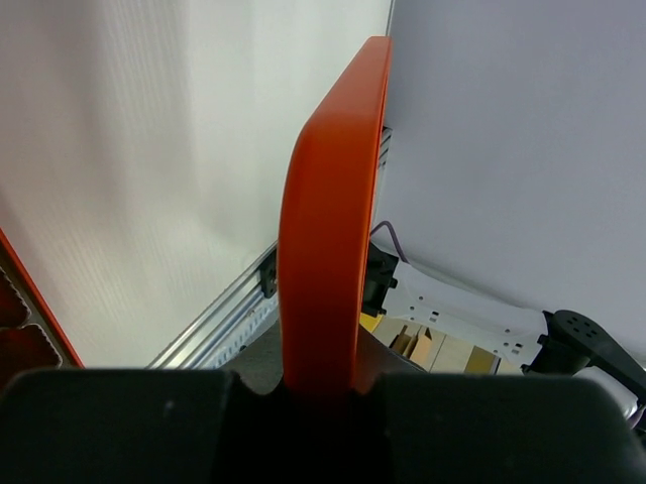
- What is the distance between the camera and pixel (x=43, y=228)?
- Pixel (x=43, y=228) sits about 23.3 centimetres away.
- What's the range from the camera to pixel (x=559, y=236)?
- Estimated at 71.0 centimetres.
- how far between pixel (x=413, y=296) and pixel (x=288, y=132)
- Approximately 25.3 centimetres.
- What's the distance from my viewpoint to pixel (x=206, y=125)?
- 32.0 centimetres, roughly.
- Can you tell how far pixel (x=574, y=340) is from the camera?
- 44.3 centimetres, roughly.
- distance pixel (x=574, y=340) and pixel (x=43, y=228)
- The distance is about 51.0 centimetres.
